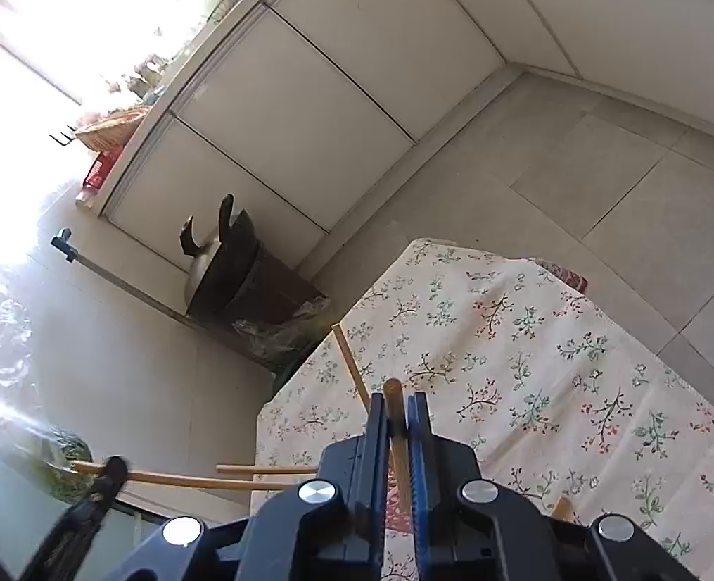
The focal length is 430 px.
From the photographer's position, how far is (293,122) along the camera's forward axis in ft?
3.874

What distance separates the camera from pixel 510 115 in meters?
1.160

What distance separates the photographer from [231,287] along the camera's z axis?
1.110 metres

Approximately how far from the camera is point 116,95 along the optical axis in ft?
4.820

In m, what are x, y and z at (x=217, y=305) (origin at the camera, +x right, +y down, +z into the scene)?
(-0.373, 0.038, 1.118)

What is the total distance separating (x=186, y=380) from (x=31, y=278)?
470mm

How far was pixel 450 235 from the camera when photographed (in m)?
1.082

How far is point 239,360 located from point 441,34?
1.133 meters

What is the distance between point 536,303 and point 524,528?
1.405 ft

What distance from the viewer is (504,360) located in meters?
0.449

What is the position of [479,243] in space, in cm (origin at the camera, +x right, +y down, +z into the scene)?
(28.5, -11.1, 98.2)

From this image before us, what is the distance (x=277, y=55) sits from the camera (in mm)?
1059

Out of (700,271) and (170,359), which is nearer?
(700,271)

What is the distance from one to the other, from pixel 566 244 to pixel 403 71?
0.721m

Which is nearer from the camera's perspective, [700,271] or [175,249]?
[700,271]

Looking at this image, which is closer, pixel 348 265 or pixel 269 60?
pixel 269 60

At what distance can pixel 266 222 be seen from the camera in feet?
4.380

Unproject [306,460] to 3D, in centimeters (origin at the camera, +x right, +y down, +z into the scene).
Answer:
(-7.8, 24.8, 60.3)

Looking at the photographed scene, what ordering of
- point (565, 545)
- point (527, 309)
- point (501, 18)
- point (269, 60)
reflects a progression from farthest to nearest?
point (269, 60) > point (501, 18) > point (527, 309) > point (565, 545)

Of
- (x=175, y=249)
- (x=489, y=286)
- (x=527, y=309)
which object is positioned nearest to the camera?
(x=527, y=309)

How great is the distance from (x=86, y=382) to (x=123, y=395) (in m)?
0.093

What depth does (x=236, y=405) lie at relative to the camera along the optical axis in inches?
42.74

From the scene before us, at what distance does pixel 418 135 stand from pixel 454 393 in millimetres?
1008
